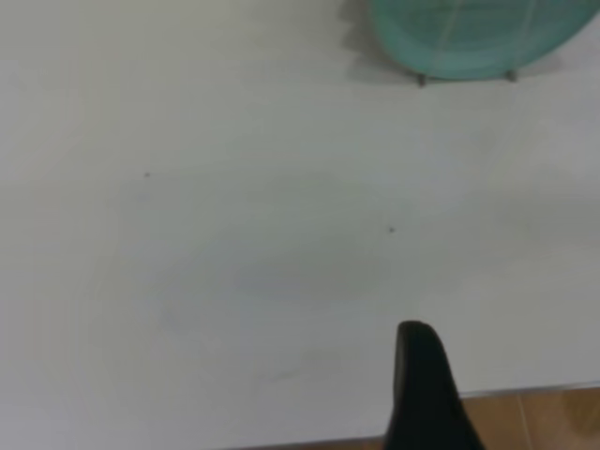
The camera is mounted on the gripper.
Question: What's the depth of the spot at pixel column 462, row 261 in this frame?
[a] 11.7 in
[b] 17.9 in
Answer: b

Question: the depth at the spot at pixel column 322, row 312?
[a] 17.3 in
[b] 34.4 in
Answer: a

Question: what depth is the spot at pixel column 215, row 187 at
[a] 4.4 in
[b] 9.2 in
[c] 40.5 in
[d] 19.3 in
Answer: d

